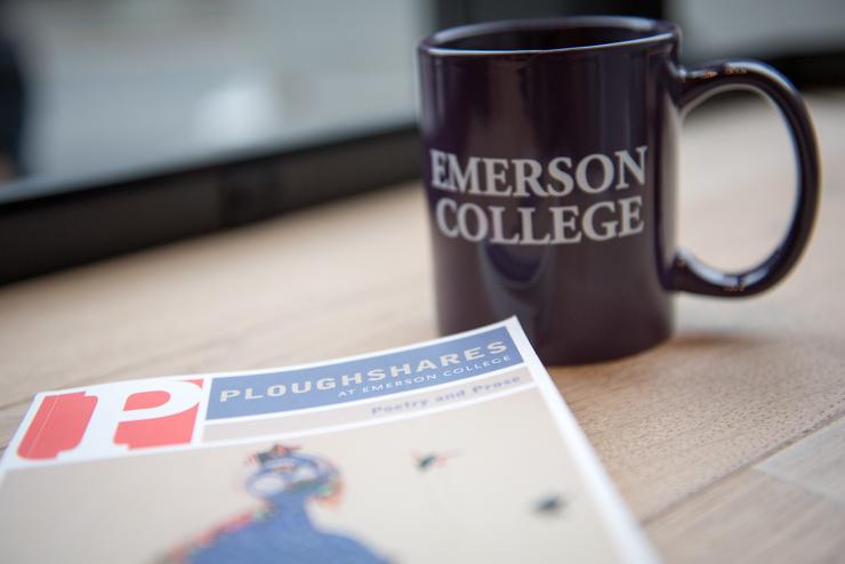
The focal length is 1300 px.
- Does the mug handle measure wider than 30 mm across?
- yes
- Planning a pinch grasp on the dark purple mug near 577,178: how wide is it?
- For the dark purple mug near 577,178, the width is 113 mm.
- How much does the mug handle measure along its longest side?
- A ruler laid along the mug handle would read about 71 mm.
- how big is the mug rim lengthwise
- The maximum extent of the mug rim is roughly 83 mm.
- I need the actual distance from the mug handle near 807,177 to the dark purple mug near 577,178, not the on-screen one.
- Straight-line distance, the mug handle near 807,177 to the dark purple mug near 577,178: 74 mm.
